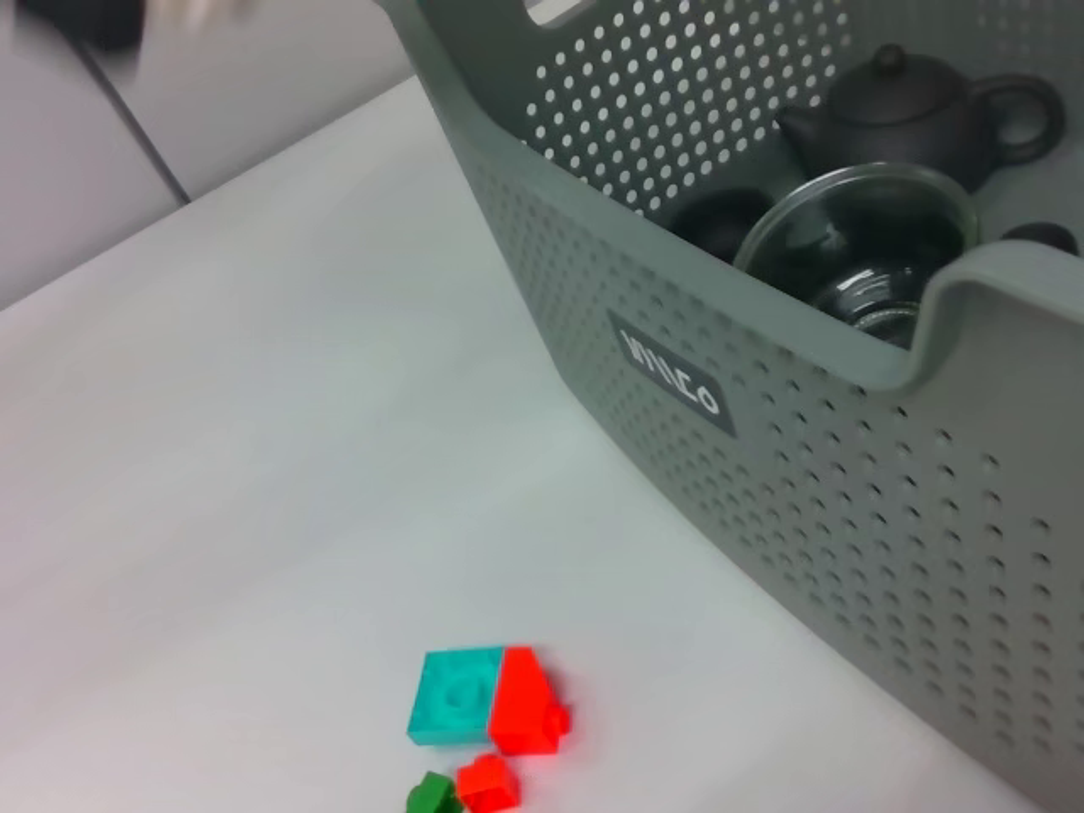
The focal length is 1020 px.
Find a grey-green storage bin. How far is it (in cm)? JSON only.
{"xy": [893, 490], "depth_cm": 21.5}
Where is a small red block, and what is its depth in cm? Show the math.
Location: (529, 720)
Edge pixels: (529, 649), (529, 754)
Size in pixels = 754 − 649 = 105 px
Real size ≈ 3.2 cm
Depth = focal length × real size ÷ size in pixels = 1020 × 3.2 ÷ 105 = 31.1 cm
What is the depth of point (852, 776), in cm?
29.0
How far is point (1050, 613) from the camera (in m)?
0.196
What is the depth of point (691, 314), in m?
0.245
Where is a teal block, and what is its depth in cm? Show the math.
Location: (458, 686)
Edge pixels: (446, 743), (462, 650)
Size in pixels = √((462 − 446)² + (743 − 650)²) = 94 px
Real size ≈ 3.2 cm
Depth = focal length × real size ÷ size in pixels = 1020 × 3.2 ÷ 94 = 34.7 cm
